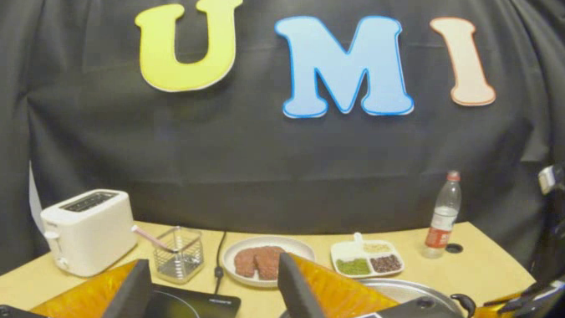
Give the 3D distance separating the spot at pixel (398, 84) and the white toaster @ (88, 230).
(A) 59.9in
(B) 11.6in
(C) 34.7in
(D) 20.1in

C

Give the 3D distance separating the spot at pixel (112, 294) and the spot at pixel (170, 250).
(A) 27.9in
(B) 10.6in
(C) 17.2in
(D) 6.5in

C

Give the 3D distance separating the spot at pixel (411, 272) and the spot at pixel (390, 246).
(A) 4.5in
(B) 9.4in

A

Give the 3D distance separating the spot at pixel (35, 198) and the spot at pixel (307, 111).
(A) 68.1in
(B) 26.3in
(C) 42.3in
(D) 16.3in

C

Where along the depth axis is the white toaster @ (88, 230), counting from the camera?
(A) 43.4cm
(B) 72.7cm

A

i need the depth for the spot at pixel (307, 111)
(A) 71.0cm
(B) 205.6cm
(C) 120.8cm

A

